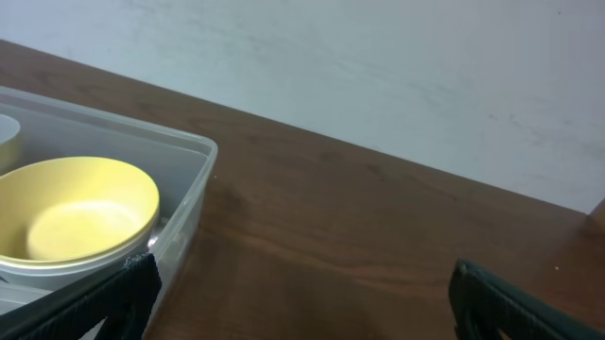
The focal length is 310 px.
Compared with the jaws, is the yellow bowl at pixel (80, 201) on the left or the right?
left

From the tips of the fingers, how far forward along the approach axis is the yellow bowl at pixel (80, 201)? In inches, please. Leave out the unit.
6.5

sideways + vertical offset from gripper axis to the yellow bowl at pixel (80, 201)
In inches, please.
left by 7.8; down by 2.8

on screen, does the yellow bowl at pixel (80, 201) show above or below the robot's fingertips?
above

